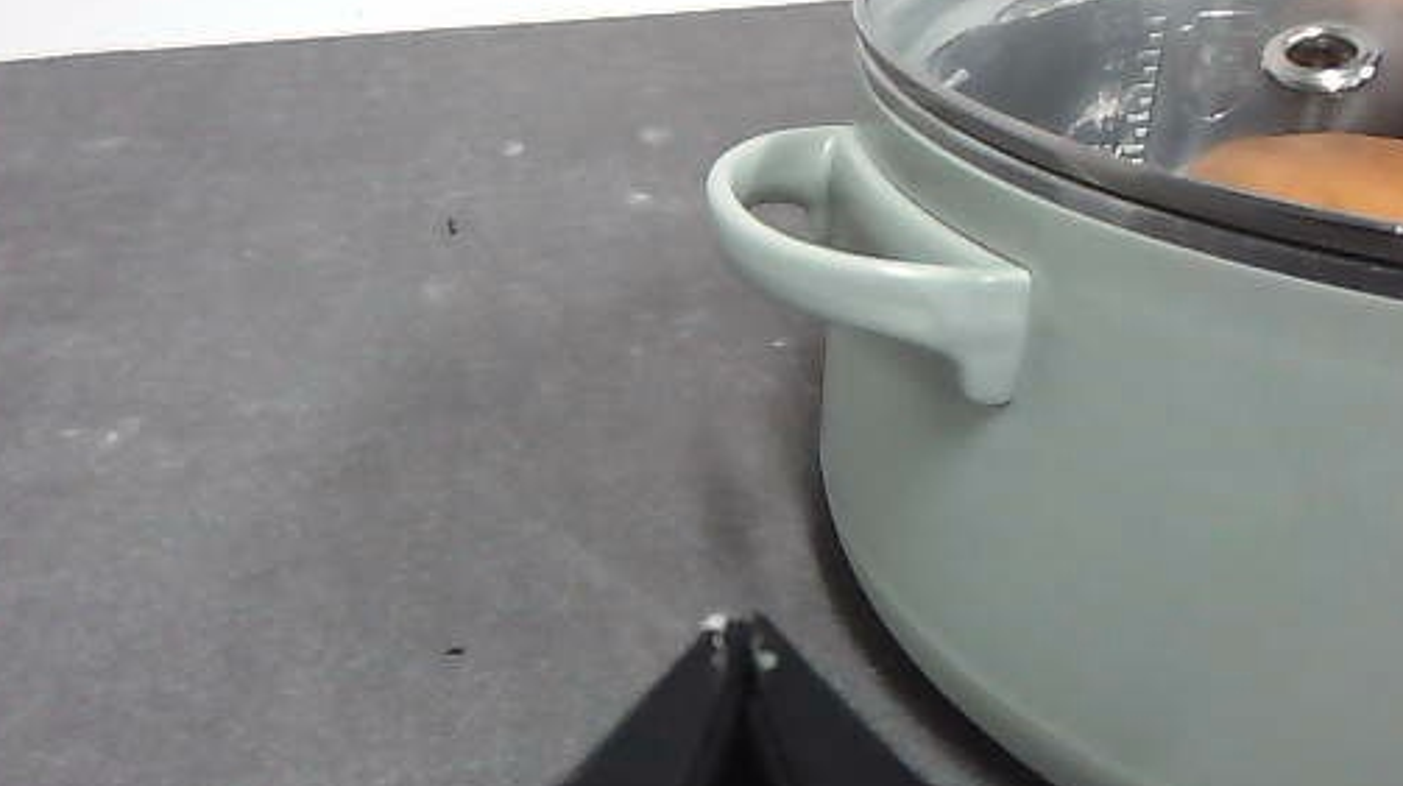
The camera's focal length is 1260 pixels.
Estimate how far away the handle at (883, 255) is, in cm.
22.6
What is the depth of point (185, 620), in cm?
31.9
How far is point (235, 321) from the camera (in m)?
0.444
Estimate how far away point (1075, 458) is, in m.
0.211
